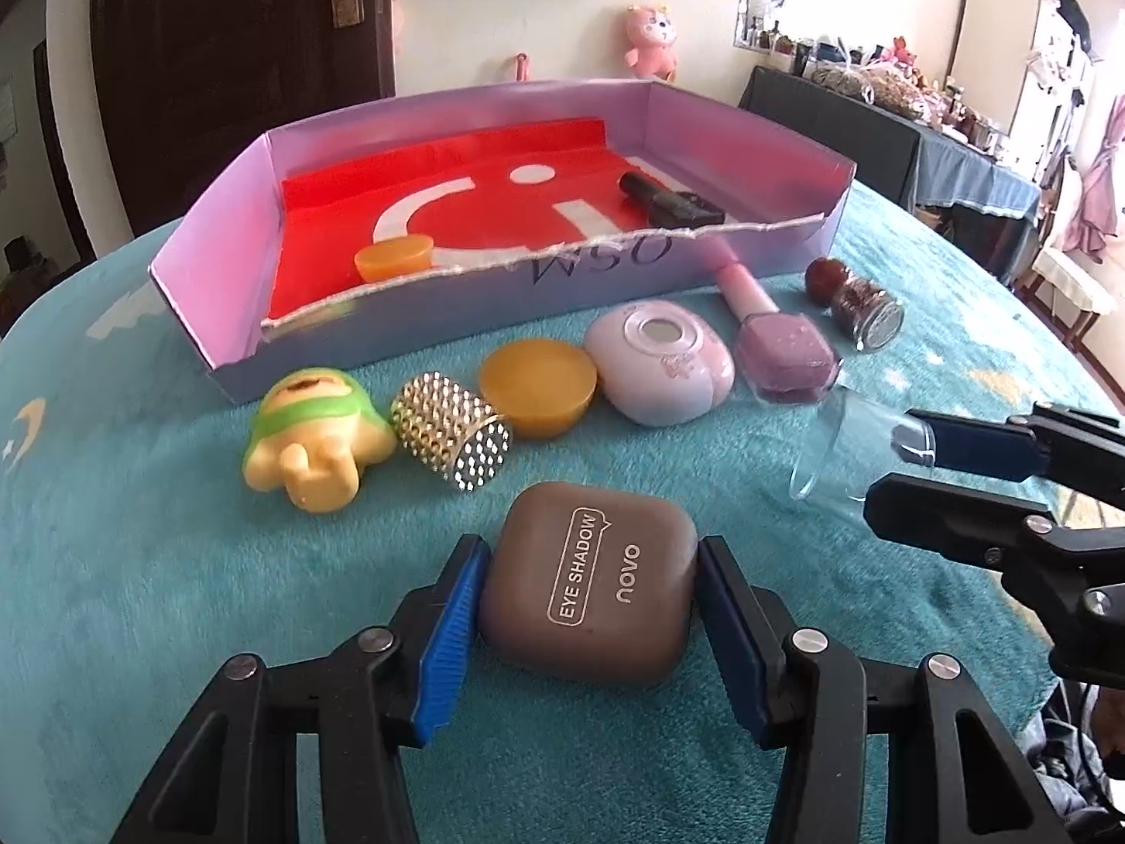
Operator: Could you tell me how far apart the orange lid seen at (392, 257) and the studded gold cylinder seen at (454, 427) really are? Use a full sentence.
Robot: The segment joining the orange lid seen at (392, 257) and the studded gold cylinder seen at (454, 427) has a length of 10.8 cm.
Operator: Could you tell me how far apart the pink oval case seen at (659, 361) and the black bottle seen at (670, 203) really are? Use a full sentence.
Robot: The segment joining the pink oval case seen at (659, 361) and the black bottle seen at (670, 203) has a length of 13.6 cm.
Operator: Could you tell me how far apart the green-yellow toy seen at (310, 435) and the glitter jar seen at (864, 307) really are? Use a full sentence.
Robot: The segment joining the green-yellow toy seen at (310, 435) and the glitter jar seen at (864, 307) has a length of 21.8 cm.
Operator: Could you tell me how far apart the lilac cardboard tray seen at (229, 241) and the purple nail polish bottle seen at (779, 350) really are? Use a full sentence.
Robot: The segment joining the lilac cardboard tray seen at (229, 241) and the purple nail polish bottle seen at (779, 350) has a length of 25.0 cm.
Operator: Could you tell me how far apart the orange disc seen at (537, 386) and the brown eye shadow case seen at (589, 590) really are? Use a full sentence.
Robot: The segment joining the orange disc seen at (537, 386) and the brown eye shadow case seen at (589, 590) has a length of 7.0 cm.
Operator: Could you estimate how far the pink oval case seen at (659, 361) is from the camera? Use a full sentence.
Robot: The camera is separated from the pink oval case seen at (659, 361) by 14.6 cm.
